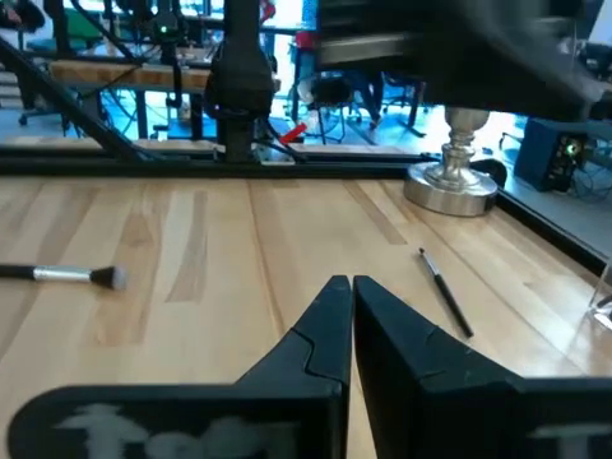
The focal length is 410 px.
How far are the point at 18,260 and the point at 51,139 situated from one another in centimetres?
33.9

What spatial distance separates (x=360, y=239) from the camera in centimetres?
46.7

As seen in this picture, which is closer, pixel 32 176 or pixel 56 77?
pixel 32 176

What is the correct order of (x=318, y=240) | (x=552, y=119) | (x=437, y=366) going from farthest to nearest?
(x=318, y=240)
(x=552, y=119)
(x=437, y=366)

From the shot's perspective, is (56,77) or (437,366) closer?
(437,366)

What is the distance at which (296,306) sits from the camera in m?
0.349

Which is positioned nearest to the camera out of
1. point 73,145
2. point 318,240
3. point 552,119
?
point 552,119

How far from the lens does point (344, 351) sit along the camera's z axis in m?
0.067

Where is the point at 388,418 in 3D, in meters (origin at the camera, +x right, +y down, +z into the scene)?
(0.015, 0.035, 0.075)

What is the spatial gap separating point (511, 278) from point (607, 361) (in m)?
0.116

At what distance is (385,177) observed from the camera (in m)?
0.651

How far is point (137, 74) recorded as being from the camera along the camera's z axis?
56.57 inches

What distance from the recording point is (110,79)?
1.437m

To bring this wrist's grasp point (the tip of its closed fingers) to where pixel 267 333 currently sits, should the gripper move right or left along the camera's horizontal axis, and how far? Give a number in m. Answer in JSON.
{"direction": "left", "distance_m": 0.043}

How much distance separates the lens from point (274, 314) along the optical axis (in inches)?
13.34

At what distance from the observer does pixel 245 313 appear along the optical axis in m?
0.338

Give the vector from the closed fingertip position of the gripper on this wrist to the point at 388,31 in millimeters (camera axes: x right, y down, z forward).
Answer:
(26, -114, 89)

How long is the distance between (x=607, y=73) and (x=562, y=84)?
3881 mm

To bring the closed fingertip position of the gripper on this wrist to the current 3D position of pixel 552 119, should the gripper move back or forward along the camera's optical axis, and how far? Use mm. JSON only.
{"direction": "forward", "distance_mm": 75}

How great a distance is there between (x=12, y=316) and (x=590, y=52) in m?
4.180

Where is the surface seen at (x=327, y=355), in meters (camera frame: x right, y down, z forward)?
(0.003, 0.020, 0.065)

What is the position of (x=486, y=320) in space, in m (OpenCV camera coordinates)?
(0.155, 0.078, 0.351)

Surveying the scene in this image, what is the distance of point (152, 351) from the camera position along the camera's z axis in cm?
29.2

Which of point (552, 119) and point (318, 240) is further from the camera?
point (318, 240)

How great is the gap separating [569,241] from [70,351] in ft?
1.659

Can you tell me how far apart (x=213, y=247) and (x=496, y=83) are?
12.14 inches

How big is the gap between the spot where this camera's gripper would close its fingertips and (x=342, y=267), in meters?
0.303
